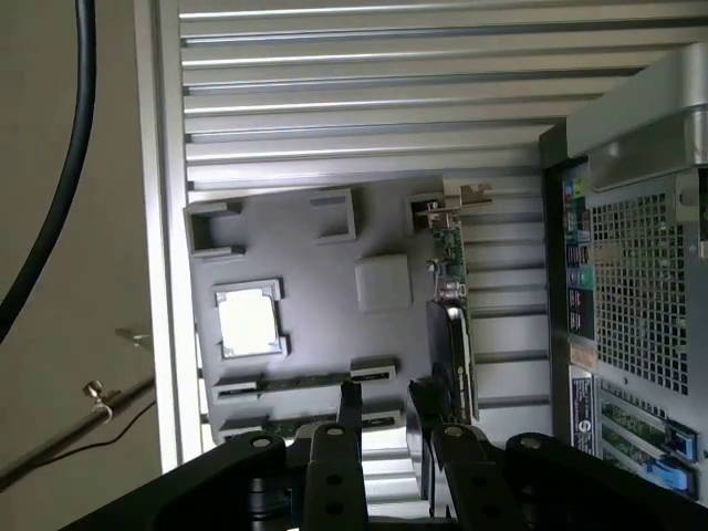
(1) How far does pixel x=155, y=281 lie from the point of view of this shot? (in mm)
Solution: 369 mm
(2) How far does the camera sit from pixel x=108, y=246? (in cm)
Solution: 120.6 cm
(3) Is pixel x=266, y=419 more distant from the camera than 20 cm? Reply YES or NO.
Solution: YES
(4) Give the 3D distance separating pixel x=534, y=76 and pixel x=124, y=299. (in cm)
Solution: 117.9 cm
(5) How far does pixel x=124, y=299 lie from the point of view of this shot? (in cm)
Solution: 120.4 cm
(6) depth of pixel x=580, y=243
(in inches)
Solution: 13.0 in
